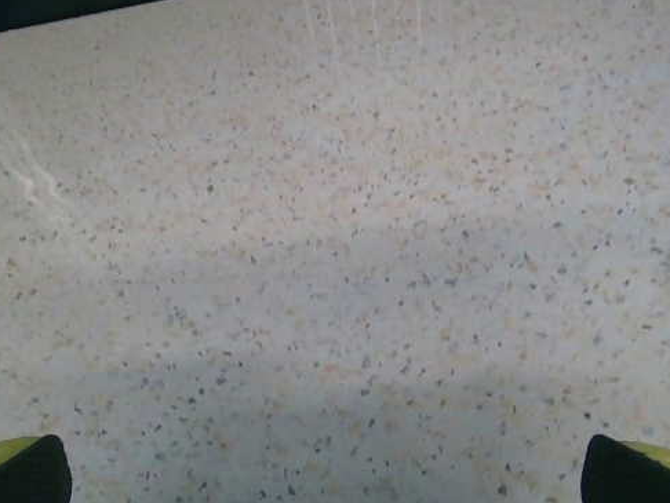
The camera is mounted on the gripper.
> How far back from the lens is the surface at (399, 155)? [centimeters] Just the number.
26
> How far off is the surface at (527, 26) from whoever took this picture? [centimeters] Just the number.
32
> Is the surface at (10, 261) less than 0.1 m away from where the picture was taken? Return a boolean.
false
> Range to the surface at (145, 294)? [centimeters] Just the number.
23
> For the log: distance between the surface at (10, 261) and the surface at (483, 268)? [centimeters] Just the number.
22
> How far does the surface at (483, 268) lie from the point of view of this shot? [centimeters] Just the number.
21
